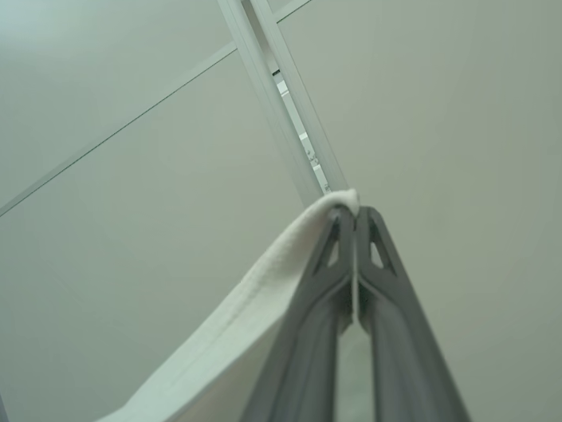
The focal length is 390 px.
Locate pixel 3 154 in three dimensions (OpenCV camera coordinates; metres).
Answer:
(-0.495, -0.104, 0.769)

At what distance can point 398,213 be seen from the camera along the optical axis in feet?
1.50

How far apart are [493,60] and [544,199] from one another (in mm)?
166

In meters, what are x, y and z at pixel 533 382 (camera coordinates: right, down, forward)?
(0.281, 0.194, 0.412)

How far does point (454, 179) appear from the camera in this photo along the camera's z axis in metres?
0.43

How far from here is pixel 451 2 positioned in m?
0.42

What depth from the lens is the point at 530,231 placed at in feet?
1.31

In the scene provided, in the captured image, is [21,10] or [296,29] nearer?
[296,29]

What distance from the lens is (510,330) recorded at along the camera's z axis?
0.42 metres

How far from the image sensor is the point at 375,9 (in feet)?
1.50

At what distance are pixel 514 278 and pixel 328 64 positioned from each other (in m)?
0.34

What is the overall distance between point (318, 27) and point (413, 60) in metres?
0.13

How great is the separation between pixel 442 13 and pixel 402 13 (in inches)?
1.87

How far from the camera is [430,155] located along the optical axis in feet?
1.46

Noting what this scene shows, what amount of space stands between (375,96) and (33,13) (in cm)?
60.7

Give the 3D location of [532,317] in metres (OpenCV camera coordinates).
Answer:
(0.275, 0.118, 0.402)

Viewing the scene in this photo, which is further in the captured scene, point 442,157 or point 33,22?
point 33,22

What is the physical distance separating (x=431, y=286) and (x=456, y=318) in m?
0.05

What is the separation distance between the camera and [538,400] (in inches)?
16.28

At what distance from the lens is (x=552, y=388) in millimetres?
404
